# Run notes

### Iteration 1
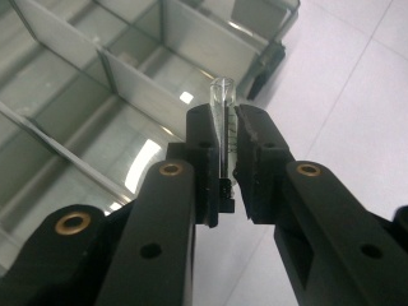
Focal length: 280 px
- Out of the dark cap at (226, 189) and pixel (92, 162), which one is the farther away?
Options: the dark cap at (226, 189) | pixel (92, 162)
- pixel (92, 162)
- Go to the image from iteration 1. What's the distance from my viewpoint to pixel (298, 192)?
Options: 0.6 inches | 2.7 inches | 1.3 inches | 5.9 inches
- 2.7 inches

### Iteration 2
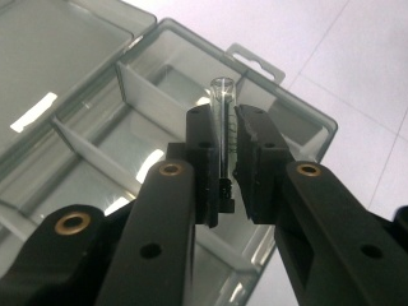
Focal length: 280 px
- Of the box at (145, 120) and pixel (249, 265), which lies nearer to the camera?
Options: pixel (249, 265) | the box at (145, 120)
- pixel (249, 265)
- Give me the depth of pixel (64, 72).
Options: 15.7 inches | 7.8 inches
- 7.8 inches
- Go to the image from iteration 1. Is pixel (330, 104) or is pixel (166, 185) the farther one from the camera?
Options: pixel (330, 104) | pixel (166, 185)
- pixel (330, 104)
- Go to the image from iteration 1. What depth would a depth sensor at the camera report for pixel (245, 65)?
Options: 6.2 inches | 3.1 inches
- 6.2 inches
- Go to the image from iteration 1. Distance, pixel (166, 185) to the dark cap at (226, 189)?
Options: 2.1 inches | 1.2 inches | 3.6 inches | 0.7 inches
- 1.2 inches
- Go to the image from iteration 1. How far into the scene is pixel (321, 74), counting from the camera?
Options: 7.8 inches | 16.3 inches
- 7.8 inches
